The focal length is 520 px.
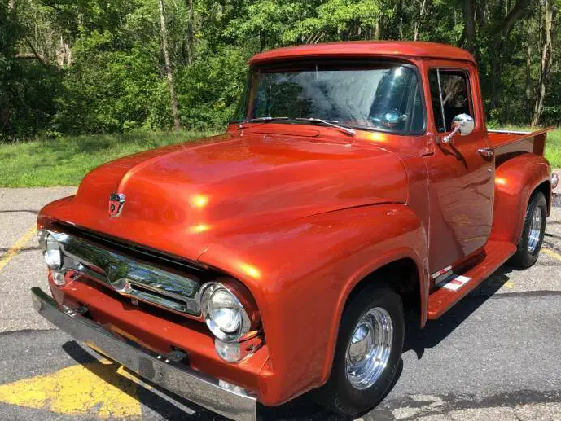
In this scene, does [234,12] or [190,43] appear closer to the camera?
[234,12]

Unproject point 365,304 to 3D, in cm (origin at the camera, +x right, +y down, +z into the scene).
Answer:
(44, 48, 267)

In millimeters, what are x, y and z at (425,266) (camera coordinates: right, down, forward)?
(847, 329, 3035)

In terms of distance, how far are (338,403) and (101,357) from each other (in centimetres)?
176

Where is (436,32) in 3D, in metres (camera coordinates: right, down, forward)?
(9.10, -10.43, 30.44)

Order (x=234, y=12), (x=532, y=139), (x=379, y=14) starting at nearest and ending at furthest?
(x=532, y=139)
(x=379, y=14)
(x=234, y=12)

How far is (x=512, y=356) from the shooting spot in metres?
3.60

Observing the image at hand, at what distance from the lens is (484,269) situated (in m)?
4.05

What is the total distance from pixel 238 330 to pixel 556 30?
1374 inches

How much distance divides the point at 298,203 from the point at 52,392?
6.32ft

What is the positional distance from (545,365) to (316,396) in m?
1.77

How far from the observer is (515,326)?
4.05 meters

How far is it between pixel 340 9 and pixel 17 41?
43.4ft

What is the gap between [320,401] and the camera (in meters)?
2.72

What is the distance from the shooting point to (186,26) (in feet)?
106

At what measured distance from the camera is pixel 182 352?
246cm

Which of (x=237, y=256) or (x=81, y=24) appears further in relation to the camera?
(x=81, y=24)

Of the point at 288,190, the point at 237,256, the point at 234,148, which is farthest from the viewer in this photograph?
the point at 234,148

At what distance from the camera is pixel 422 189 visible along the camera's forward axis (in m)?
3.34

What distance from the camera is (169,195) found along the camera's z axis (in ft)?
8.53

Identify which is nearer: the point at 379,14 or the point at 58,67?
the point at 379,14

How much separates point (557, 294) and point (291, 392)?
3.43m

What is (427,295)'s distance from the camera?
3.10 metres
